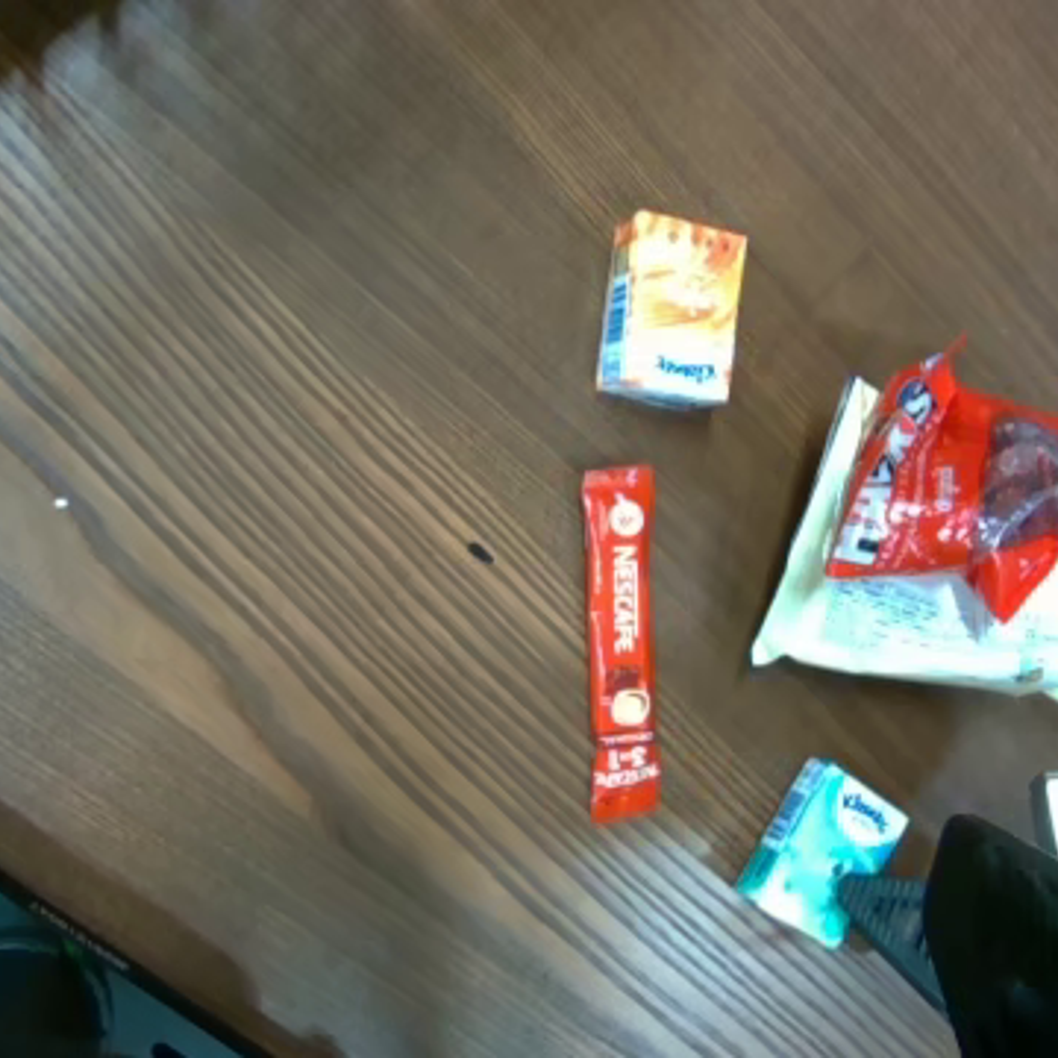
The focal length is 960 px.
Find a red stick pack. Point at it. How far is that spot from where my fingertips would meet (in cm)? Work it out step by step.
Where the fingertips would meet: pixel (441, 868), depth ≈ 9.5 cm
Red stick pack: pixel (615, 489), depth ≈ 41.3 cm
Forward = object depth - fingertip depth = 41.3 - 9.5 = 31.8 cm
Right of the fingertips ≈ 7.2 cm
Down from the fingertips ≈ -5.2 cm
Straight-line distance = √(forward² + right² + down²) = √(31.8² + 7.2² + (-5.2)²) = 33.0 cm
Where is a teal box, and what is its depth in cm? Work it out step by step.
Location: (839, 827)
Edge pixels: (783, 922), (862, 784)
Size in the image = √((862 - 783)² + (922 - 784)²) = 159 px
Real size ≈ 7.4 cm
Depth = focal length × real size / size in the image = 960 × 7.4 / 159 = 44.7 cm
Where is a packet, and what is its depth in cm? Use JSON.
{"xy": [974, 468], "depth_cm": 39.5}
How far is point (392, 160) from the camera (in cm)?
38.8
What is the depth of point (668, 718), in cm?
43.7
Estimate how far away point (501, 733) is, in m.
0.413
